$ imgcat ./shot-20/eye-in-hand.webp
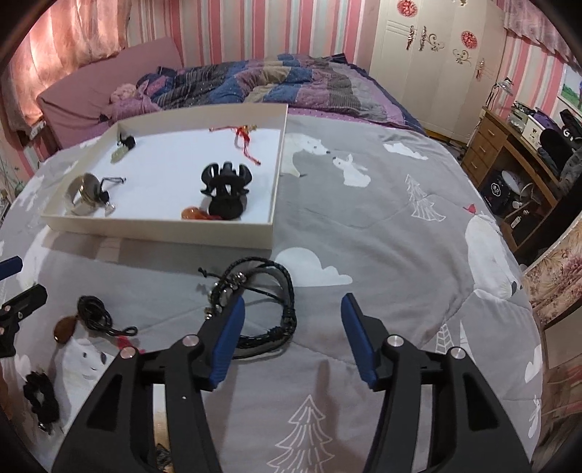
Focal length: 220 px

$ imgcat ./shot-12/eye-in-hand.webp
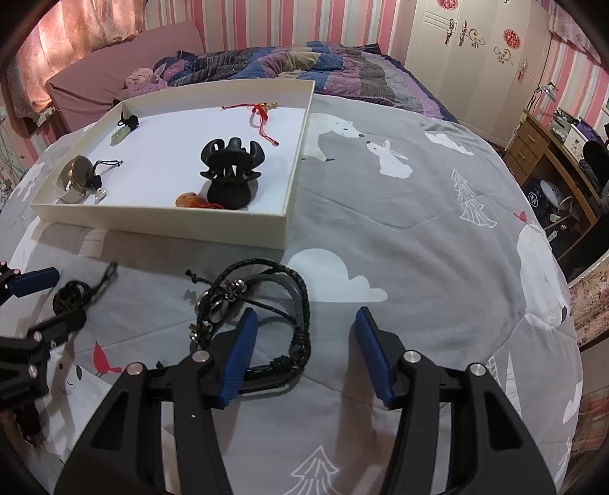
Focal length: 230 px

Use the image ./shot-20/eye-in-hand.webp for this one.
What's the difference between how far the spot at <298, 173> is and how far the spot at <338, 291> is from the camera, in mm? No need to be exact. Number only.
78
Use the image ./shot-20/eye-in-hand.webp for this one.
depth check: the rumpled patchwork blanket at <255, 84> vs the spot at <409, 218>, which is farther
rumpled patchwork blanket at <255, 84>
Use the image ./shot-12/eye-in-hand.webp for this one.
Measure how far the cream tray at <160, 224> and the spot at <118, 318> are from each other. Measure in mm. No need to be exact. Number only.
70
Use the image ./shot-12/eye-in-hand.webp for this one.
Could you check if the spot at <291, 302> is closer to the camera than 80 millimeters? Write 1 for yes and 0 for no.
0
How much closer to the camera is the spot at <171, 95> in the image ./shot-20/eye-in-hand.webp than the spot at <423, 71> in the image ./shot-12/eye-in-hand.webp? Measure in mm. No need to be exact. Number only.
518
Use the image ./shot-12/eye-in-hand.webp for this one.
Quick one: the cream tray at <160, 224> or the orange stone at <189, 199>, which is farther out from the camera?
orange stone
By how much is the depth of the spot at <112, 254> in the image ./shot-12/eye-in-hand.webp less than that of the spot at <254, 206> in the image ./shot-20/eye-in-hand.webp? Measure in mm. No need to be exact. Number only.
76
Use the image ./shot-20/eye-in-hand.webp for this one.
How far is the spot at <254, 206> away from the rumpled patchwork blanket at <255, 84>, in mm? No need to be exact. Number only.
1157
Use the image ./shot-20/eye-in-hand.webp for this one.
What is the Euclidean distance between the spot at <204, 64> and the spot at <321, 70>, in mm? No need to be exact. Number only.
1650
